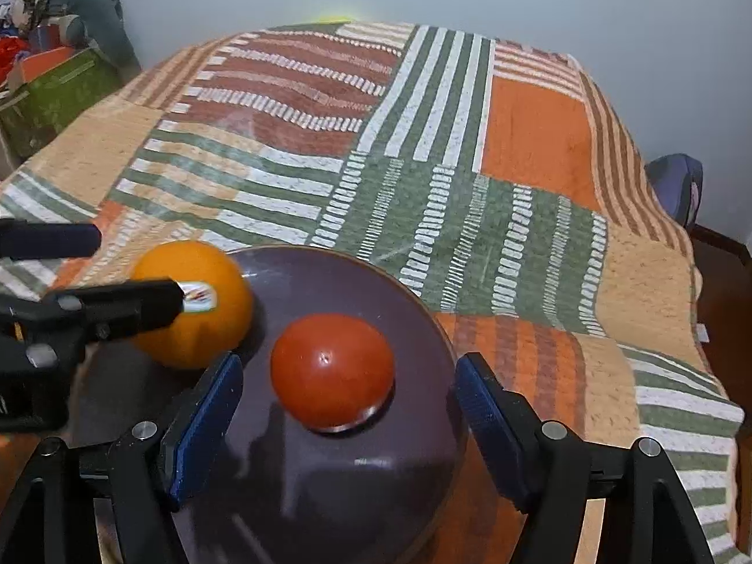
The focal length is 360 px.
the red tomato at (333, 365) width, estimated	0.050 m
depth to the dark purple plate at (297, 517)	0.121 m
